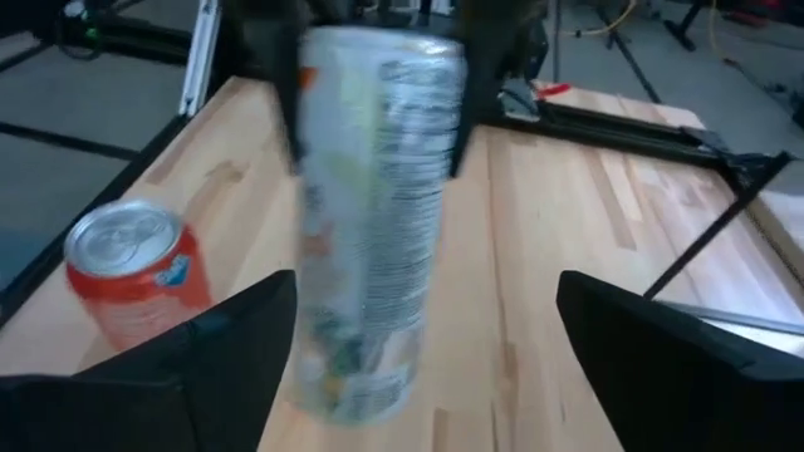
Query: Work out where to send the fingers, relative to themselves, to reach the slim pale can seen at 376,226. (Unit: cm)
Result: 1.9 centimetres left; 0.4 centimetres up; 3.8 centimetres forward
